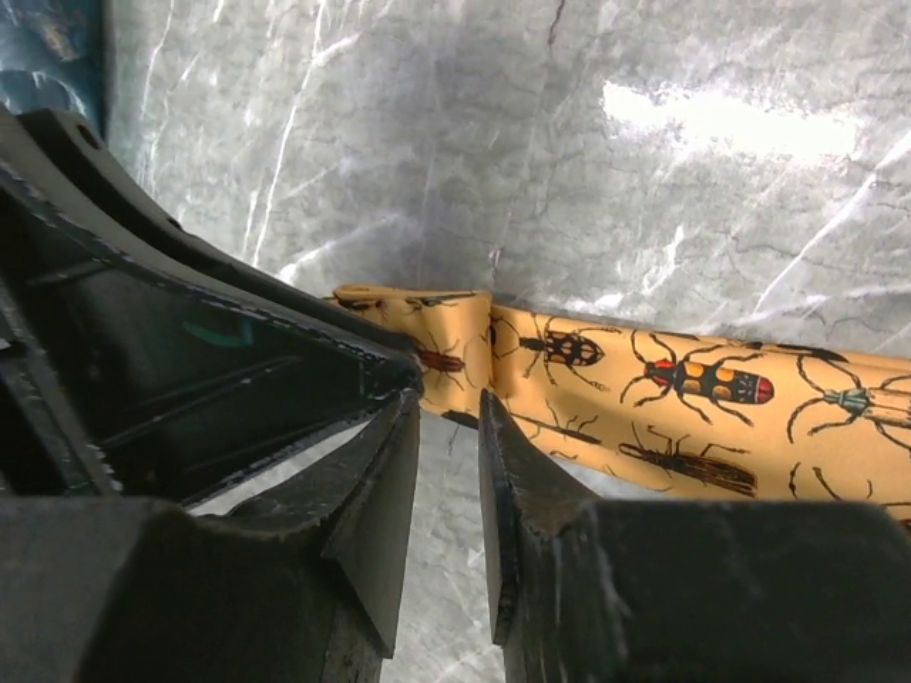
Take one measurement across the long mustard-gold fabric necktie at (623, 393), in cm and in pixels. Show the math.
Real size ≈ 4.2 cm
Edges: (611, 474), (634, 330)
Apparent size = sqrt((634 - 611)^2 + (474 - 330)^2) = 146 px
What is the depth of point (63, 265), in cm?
12.4
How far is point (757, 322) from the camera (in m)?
0.134
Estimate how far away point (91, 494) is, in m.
0.128
